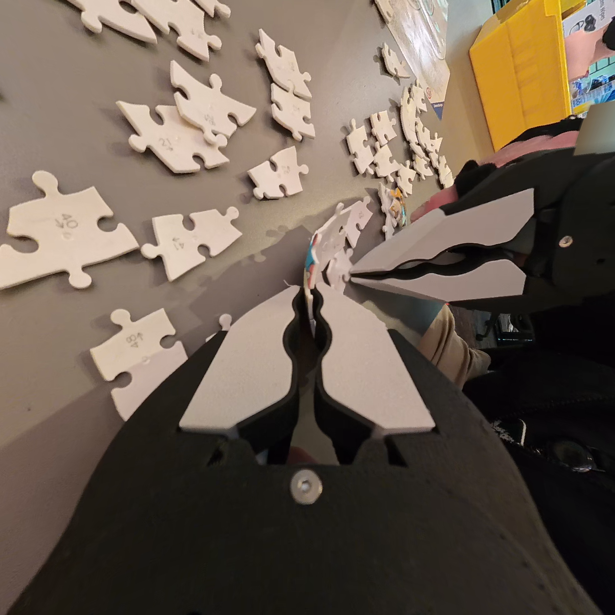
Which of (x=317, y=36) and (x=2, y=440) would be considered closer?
(x=2, y=440)

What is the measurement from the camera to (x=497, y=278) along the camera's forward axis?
0.154 m

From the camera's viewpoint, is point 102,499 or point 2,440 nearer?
point 102,499

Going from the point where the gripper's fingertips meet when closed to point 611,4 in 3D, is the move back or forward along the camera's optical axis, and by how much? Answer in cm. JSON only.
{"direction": "forward", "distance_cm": 101.7}

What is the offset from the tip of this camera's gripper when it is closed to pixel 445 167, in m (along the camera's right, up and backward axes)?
(0.170, 0.163, -0.176)

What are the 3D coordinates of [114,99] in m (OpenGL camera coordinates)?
(-0.073, 0.078, -0.097)

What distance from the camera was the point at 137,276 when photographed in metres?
0.099

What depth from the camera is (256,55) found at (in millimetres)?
142

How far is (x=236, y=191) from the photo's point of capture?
129mm

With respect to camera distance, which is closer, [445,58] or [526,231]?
[526,231]

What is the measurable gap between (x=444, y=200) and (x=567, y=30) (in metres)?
2.085

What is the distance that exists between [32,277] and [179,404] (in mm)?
61

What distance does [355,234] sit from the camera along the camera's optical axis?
0.619ft

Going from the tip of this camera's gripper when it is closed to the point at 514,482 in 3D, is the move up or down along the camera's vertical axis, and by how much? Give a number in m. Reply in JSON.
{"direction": "down", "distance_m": 0.046}

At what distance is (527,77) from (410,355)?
594 millimetres

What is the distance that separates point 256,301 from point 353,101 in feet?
0.597

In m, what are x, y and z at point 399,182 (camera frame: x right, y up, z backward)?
(0.085, 0.116, -0.238)

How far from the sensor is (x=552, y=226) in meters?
0.137

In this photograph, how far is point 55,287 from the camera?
8.3cm

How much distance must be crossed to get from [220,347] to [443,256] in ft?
0.544

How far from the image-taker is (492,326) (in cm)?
268.4

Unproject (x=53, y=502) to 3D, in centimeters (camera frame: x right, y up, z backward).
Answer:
(-7.9, -6.0, -8.0)

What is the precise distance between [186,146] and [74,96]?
0.036 meters

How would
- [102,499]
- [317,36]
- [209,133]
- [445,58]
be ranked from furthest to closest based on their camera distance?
[445,58]
[317,36]
[209,133]
[102,499]

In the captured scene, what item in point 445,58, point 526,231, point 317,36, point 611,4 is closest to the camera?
point 526,231

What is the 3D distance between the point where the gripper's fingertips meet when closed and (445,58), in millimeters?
430

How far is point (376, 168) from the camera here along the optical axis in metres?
0.213
